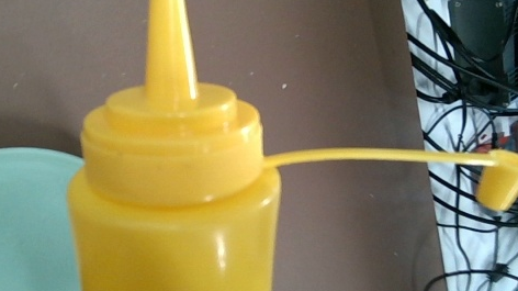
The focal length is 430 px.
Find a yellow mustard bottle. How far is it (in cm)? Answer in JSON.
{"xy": [173, 198], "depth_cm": 7.0}
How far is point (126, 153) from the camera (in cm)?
6.9
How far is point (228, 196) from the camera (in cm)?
7.4
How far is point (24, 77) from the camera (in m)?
0.294
